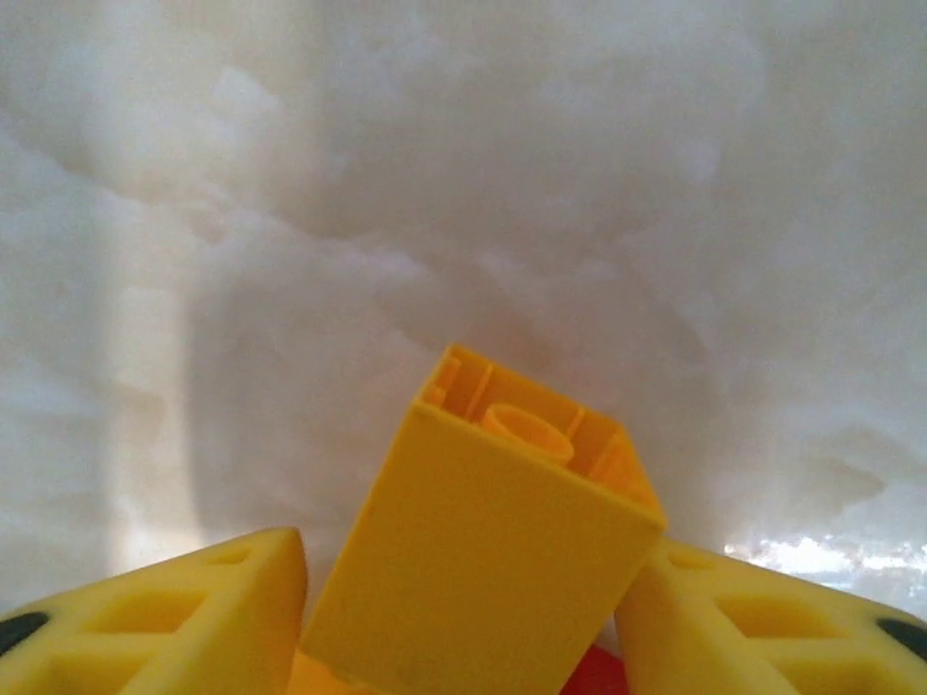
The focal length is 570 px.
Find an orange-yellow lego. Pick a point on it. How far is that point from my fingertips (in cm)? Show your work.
Where the fingertips would meet: at (458, 560), depth ≈ 9.4 cm
Orange-yellow lego: at (487, 559), depth ≈ 6.6 cm
Ahead = object depth − fingertip depth = 6.6 − 9.4 = -2.8 cm
Right of the fingertips ≈ 0.3 cm
Down from the fingertips ≈ -1.0 cm
Distance = √(ahead² + right² + down²) = √((-2.8)² + 0.3² + (-1.0)²) = 3.0 cm
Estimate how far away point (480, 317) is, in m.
0.092
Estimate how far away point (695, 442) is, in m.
0.092
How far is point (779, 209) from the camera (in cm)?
8.3
